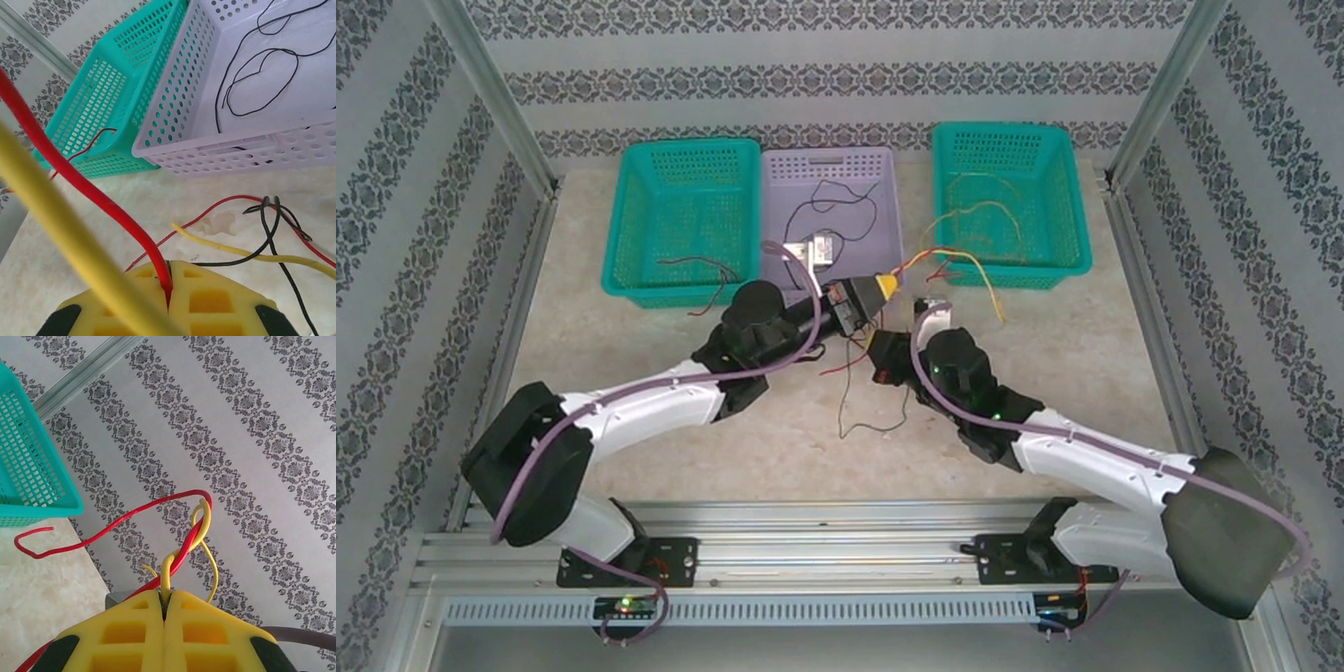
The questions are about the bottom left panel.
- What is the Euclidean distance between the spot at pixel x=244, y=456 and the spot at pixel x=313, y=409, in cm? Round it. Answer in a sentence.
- The vector from the spot at pixel x=244, y=456 to the spot at pixel x=313, y=409 has a length of 17 cm.
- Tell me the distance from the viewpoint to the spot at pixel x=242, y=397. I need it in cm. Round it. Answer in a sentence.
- The spot at pixel x=242, y=397 appears at a camera distance of 61 cm.
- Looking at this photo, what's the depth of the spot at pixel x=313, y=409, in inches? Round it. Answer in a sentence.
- The spot at pixel x=313, y=409 lies at roughly 23 in from the camera.
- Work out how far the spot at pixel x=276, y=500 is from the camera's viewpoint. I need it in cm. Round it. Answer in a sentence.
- From the viewpoint of this photo, the spot at pixel x=276, y=500 is 60 cm away.
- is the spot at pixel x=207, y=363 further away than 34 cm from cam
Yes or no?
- yes
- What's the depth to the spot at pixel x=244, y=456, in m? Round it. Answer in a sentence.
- The spot at pixel x=244, y=456 sits 0.61 m from the camera.
